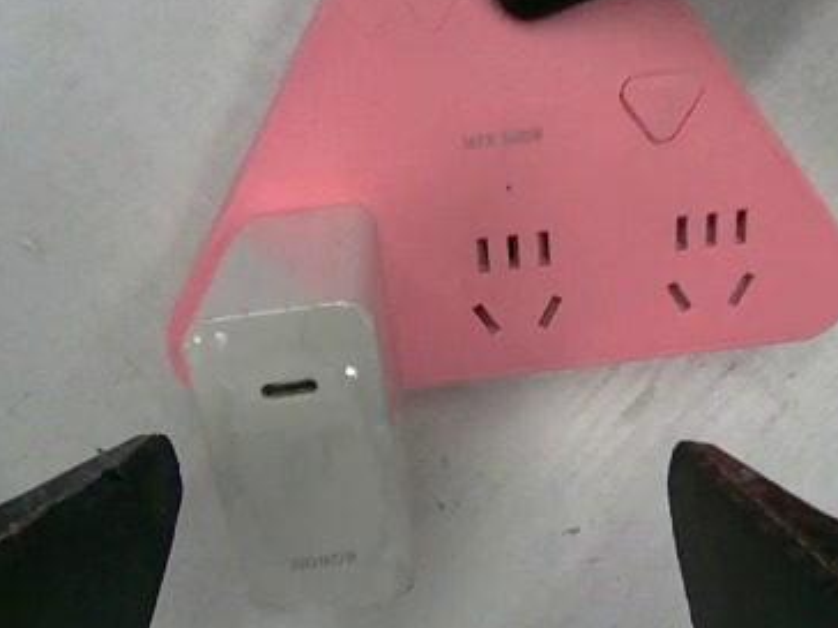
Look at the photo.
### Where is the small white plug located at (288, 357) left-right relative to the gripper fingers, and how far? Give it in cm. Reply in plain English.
Measured left/right from the fingertips, the small white plug located at (288, 357) sits 1.9 cm left.

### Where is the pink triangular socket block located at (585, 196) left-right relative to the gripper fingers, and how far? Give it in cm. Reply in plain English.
Measured left/right from the fingertips, the pink triangular socket block located at (585, 196) sits 3.2 cm right.

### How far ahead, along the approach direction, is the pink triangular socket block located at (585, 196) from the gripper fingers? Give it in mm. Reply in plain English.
Ignoring sideways offset, the pink triangular socket block located at (585, 196) is ahead of the fingertips along the gripper's axis by 61 mm.

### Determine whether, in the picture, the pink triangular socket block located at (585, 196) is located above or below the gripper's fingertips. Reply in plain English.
The pink triangular socket block located at (585, 196) appears above the gripper's fingertips in the picture.

